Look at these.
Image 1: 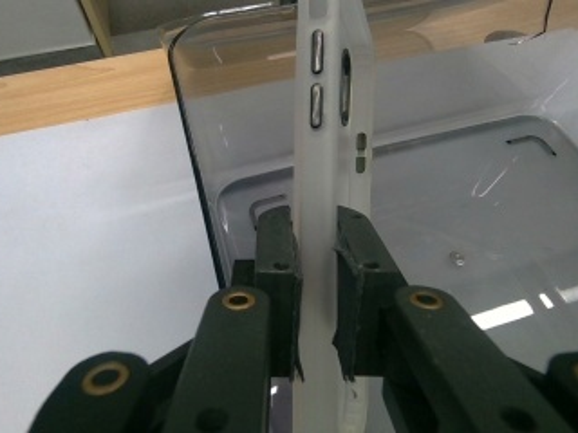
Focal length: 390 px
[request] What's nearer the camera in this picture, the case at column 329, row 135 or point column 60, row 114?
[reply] The case at column 329, row 135.
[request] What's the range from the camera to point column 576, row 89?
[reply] 27.8 centimetres.
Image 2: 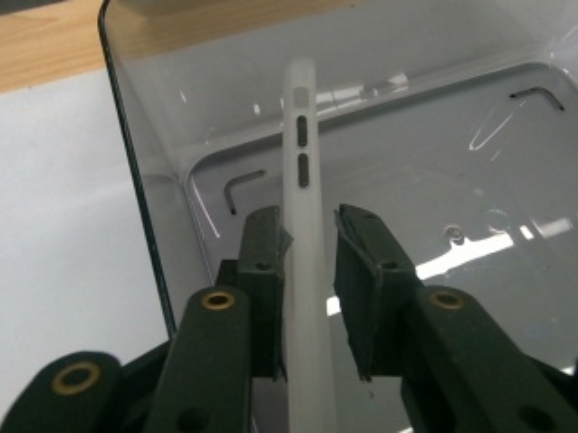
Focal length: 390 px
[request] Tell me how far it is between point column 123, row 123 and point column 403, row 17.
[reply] 21.8 centimetres.
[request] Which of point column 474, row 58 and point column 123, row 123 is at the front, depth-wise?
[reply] Point column 123, row 123.
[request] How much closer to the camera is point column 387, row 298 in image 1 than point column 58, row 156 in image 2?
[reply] 12.5 centimetres.
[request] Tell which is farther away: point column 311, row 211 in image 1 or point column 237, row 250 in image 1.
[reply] Point column 237, row 250 in image 1.
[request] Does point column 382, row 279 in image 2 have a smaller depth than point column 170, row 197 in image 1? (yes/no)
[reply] Yes.
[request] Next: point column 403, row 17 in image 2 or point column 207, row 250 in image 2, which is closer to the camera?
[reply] Point column 207, row 250 in image 2.
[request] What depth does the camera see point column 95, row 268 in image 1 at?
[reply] 19.7 centimetres.
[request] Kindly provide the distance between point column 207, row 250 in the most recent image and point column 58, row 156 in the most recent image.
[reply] 9.7 centimetres.
